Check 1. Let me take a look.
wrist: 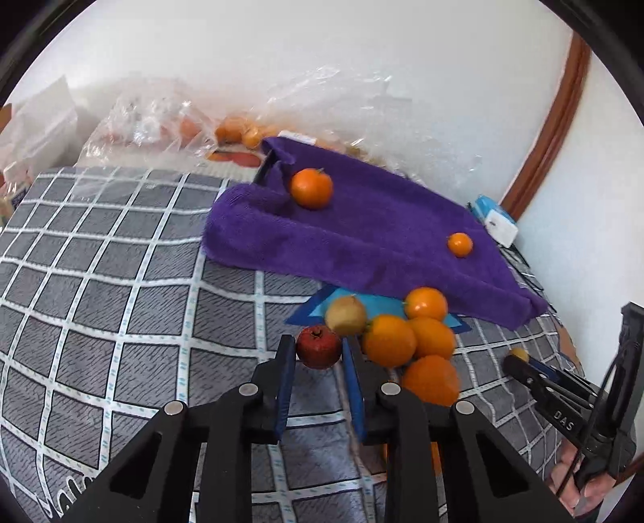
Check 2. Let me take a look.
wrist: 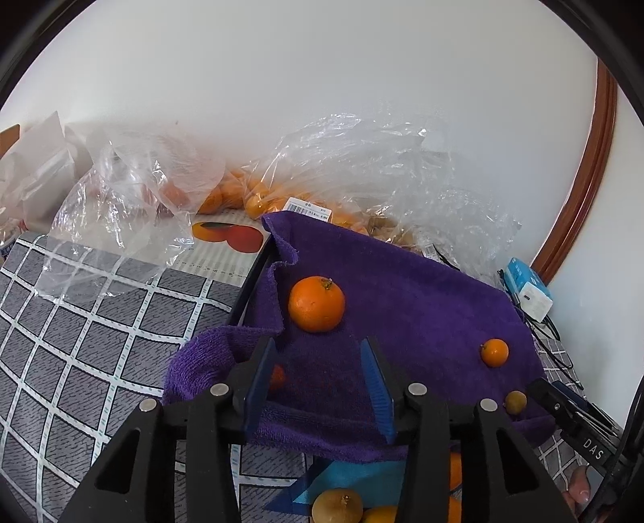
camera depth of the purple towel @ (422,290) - 10.9 in
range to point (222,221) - 11.0 in
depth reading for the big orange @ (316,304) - 6.6 in
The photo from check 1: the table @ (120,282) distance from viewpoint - 4.8 in
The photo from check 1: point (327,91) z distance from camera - 12.5 in
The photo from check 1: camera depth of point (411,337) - 5.6 in
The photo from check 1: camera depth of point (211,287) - 5.6 in
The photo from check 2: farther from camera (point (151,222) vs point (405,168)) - point (405,168)
